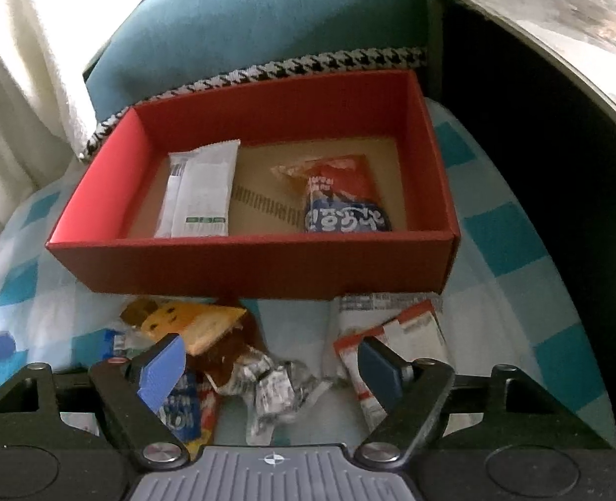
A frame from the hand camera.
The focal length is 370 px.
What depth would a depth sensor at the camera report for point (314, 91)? It's 31.0 cm away.
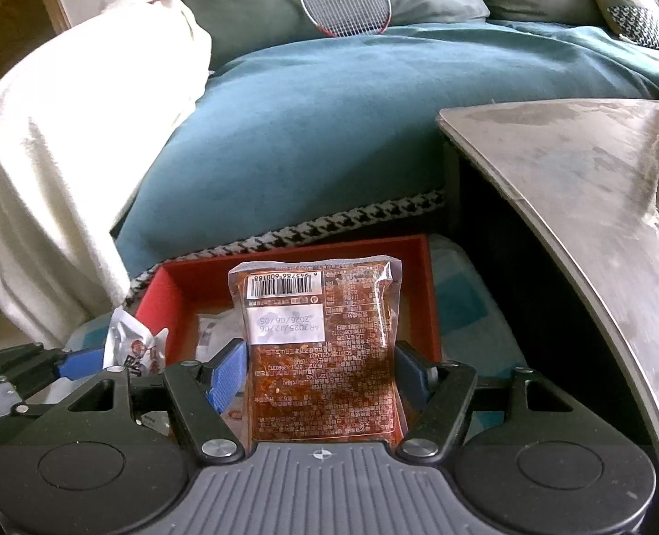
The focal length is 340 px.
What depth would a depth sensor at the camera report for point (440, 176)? It's 32.2 cm away.
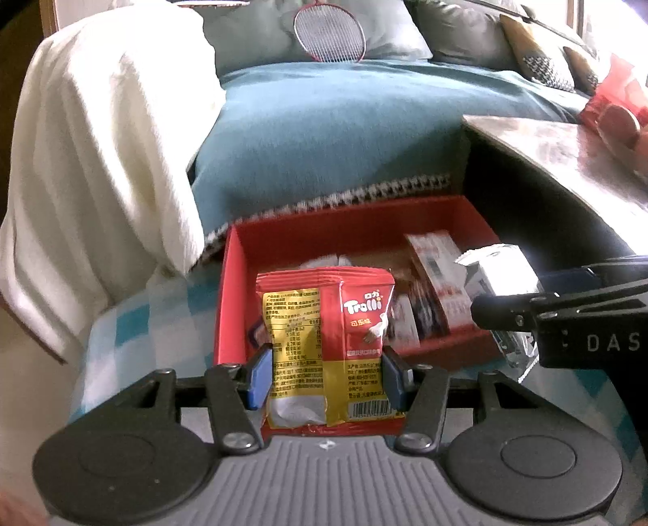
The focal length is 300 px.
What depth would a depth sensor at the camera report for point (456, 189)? It's 41.2 cm away.
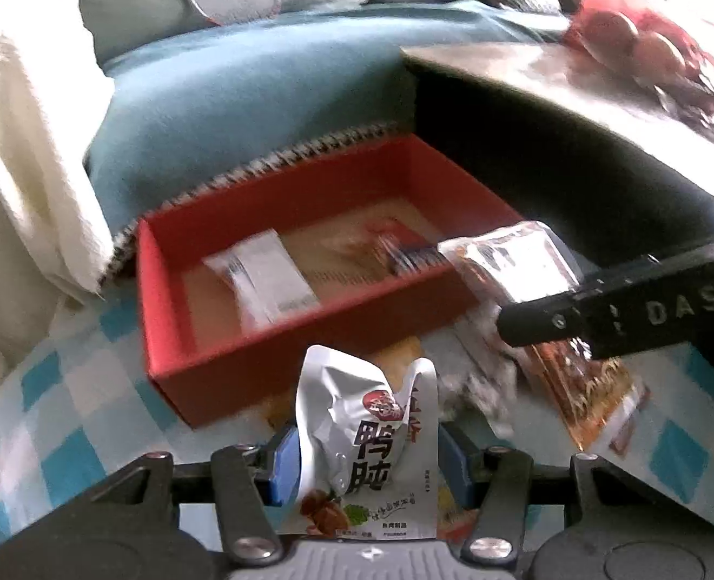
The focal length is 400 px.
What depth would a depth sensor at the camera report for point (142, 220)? It's 31.7 cm away.
